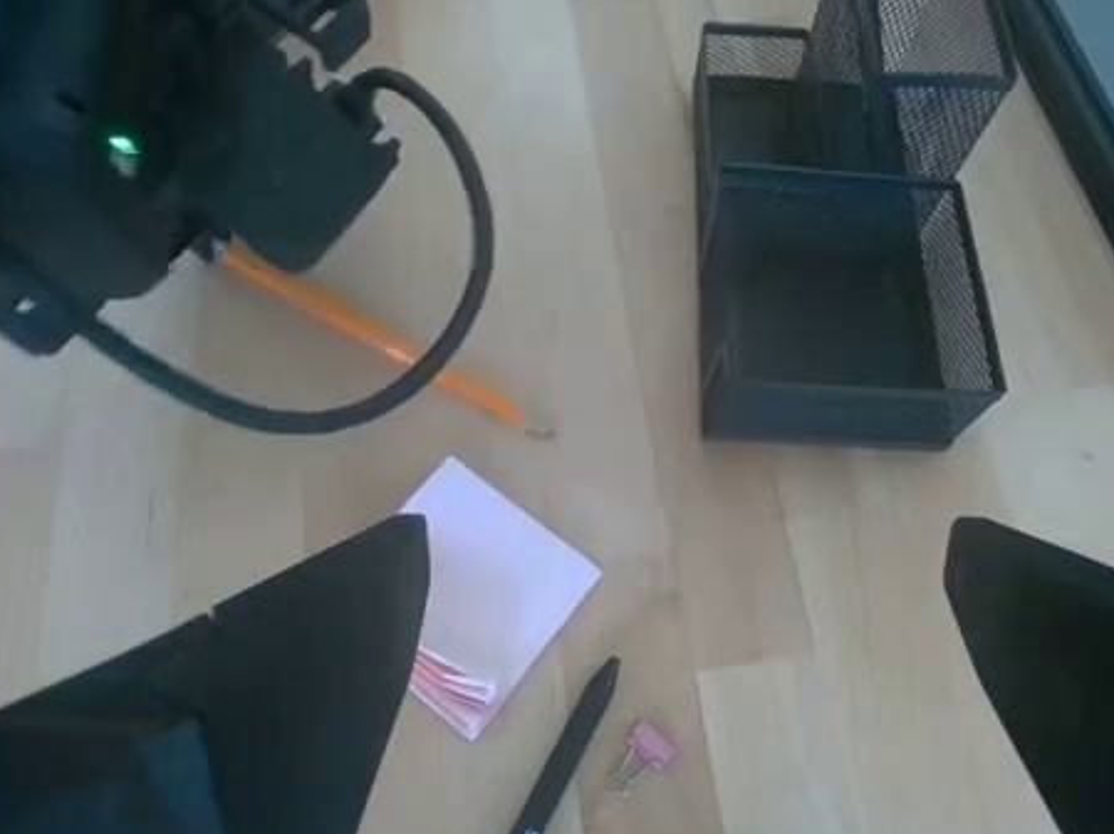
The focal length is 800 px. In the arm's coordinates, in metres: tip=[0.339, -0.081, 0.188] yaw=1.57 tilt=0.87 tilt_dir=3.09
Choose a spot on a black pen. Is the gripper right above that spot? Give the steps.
Black pen: pixel (568, 746)
Where the gripper would land: (598, 758)
Error right in the image: about -0.011 m
Error up in the image: about 0.003 m
Image right, in the arm's axes = (cos(yaw), sin(yaw)) = (cos(1.57), sin(1.57)) = (0.001, 1.000)
Image up, in the arm's axes = (-sin(yaw), cos(yaw)) = (-1.000, 0.001)
Move = error right * image right + error up * image up = -0.011 * (0.001, 1.000) + 0.003 * (-1.000, 0.001) = (-0.003, -0.011) m
Target = tip + move = (0.339, -0.081) + (-0.003, -0.011) = (0.336, -0.092) m
Distance to move = sqrt((-0.003)^2 + (-0.011)^2) = 0.011 m
Lined up (within 0.02 m)? 0.011 < 0.02, so yes
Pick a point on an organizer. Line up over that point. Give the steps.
Organizer: pixel (852, 268)
Where the gripper would land: (598, 758)
Error right in the image: about 0.117 m
Error up in the image: about 0.213 m
Image right, in the arm's axes = (cos(yaw), sin(yaw)) = (cos(1.57), sin(1.57)) = (0.001, 1.000)
Image up, in the arm's axes = (-sin(yaw), cos(yaw)) = (-1.000, 0.001)
Move = error right * image right + error up * image up = 0.117 * (0.001, 1.000) + 0.213 * (-1.000, 0.001) = (-0.213, 0.117) m
Target = tip + move = (0.339, -0.081) + (-0.213, 0.117) = (0.126, 0.036) m
Distance to move = sqrt((-0.213)^2 + 0.117^2) = 0.243 m
Lined up before moving (within 0.02 m)? 0.243 >= 0.02, so no
